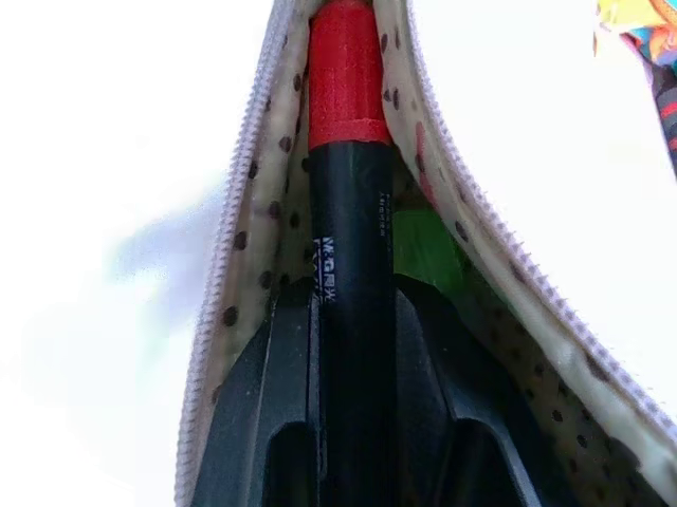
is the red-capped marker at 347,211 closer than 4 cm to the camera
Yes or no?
No.
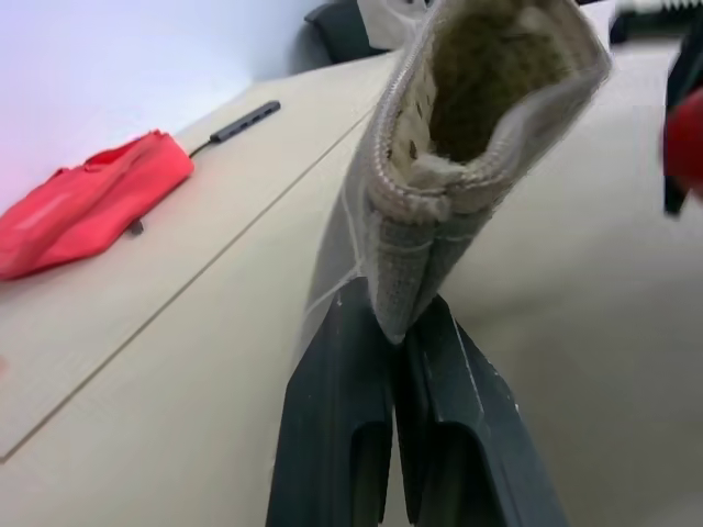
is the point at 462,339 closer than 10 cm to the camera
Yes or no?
Yes.
